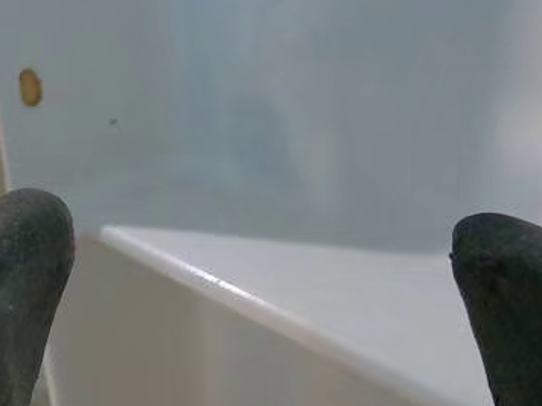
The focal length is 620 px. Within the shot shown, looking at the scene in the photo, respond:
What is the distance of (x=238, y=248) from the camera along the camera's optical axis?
21.9cm

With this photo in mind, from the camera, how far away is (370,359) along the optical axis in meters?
0.16

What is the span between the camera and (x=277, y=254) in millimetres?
213

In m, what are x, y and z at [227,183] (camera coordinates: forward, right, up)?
(0.255, -0.018, 0.008)

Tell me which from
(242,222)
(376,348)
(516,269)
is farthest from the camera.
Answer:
(242,222)

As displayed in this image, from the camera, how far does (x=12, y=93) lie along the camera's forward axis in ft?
0.77

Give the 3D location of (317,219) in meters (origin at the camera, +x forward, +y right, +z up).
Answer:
(0.228, 0.016, -0.006)

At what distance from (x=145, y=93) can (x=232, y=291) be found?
0.11 m

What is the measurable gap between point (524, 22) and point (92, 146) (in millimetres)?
167

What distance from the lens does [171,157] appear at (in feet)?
0.89

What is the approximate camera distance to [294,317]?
18.2 centimetres

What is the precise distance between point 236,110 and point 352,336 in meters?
0.11

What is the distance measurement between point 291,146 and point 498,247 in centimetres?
14.6

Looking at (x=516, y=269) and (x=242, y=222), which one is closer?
(x=516, y=269)

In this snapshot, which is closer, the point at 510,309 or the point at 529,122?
the point at 510,309

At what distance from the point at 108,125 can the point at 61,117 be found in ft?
0.07

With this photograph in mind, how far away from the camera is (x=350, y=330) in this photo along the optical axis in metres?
0.17

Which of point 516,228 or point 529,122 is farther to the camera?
point 529,122

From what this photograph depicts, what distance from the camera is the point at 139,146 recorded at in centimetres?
26.7

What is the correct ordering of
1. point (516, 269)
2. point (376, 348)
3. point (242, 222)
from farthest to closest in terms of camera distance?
1. point (242, 222)
2. point (376, 348)
3. point (516, 269)

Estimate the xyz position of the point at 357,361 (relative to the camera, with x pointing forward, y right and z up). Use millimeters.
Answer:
(165, 22, -41)

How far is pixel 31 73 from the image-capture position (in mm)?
234
